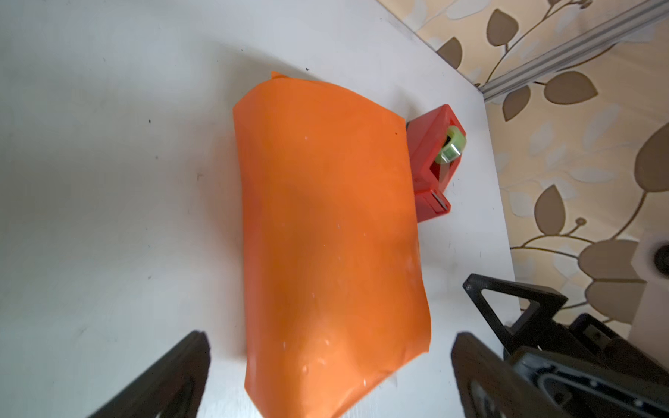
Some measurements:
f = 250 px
- How far from the surface at 68,264 is the surface at 234,162 in centimeters? Say it as you would aloud.
- Twelve centimetres.
- Camera distance of the surface at 68,264 in centimeters? Say it as you would aloud.
- Fourteen centimetres.
- Quick one: the surface at 496,321 nearer the lens than the surface at 353,34?
- Yes.
- the surface at 597,304 further than 90 centimetres from cam
- No.
- Can you tell how far the surface at 234,162 is from the camera in centimeters? Say it as you would aloud.
- Twenty-one centimetres.
- Compute the depth of the surface at 325,153 in camera coordinates. (in centimeters) Say it as you would aloud.
- Seventeen centimetres.
- Estimate the real-world distance between the surface at 353,34 and the surface at 597,304. (in centimeters) Say it as you would aloud.
- Seventy centimetres.
